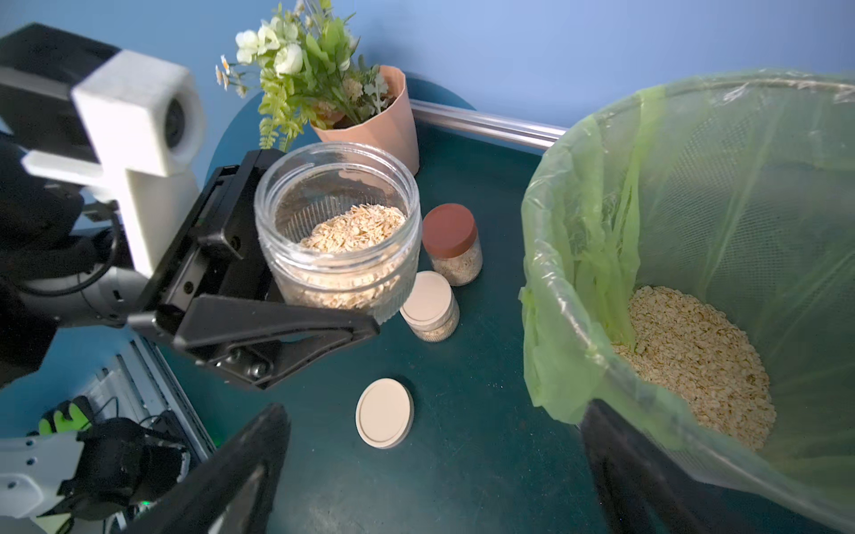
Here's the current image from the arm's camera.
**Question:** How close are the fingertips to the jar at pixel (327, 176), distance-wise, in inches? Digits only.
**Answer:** 4.8

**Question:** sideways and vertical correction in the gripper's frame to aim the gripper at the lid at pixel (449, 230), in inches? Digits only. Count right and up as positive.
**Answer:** +1.1, -3.2

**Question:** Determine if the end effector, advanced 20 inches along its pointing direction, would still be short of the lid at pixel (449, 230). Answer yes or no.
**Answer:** No.

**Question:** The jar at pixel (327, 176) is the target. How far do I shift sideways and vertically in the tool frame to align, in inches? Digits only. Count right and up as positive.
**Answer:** -2.2, +1.9

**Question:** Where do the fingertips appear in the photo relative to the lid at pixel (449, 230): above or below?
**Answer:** Below.

